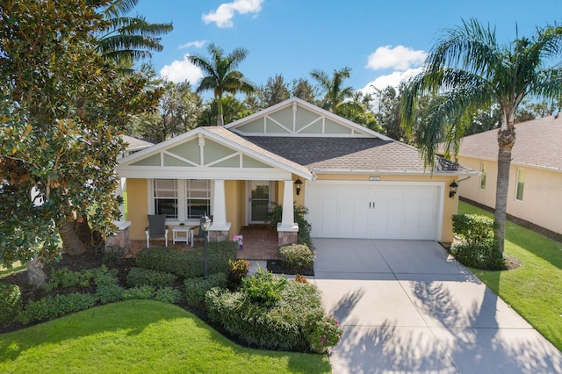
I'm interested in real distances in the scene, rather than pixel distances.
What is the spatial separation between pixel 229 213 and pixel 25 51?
7.48 meters

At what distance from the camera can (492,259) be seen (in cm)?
1066

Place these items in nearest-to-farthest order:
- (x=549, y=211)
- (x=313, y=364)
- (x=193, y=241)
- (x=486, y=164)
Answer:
1. (x=313, y=364)
2. (x=193, y=241)
3. (x=549, y=211)
4. (x=486, y=164)

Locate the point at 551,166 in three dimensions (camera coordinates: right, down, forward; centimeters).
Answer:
(1097, -84, 1412)

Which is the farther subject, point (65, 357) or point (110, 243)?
point (110, 243)

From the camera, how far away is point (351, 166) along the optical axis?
1316cm

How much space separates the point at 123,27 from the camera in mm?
13719

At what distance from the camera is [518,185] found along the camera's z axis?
16844mm

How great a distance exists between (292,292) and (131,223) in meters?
7.41

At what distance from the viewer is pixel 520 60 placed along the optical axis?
1005cm

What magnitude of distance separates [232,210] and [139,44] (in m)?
7.90

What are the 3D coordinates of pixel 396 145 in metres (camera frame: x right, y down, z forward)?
(5.09, -1.84, 15.36)

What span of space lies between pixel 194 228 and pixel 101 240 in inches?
121

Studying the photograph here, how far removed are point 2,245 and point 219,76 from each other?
1935cm

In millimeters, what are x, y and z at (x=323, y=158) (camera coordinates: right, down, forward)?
(1696, -1137, 13883)

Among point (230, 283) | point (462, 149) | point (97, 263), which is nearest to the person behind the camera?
point (230, 283)

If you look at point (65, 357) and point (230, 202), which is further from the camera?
point (230, 202)

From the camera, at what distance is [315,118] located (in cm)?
1633

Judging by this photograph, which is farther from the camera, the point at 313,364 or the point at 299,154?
the point at 299,154

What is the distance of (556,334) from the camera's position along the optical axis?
283 inches

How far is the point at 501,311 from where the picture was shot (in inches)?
323

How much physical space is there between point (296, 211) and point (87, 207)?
7.05 m

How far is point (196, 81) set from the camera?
24.4 metres
